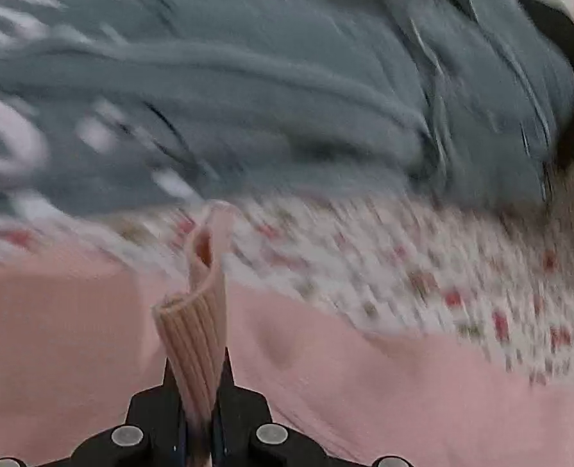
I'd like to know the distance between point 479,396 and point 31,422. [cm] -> Just about 28.5 centimeters.
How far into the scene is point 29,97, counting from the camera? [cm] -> It's roughly 25.6 centimeters from the lens.
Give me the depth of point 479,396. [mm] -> 242 millimeters or so.
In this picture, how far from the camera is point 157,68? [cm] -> 29.2 centimeters or so.
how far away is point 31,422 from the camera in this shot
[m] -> Looks like 0.154 meters.
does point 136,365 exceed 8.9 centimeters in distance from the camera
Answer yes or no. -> Yes.
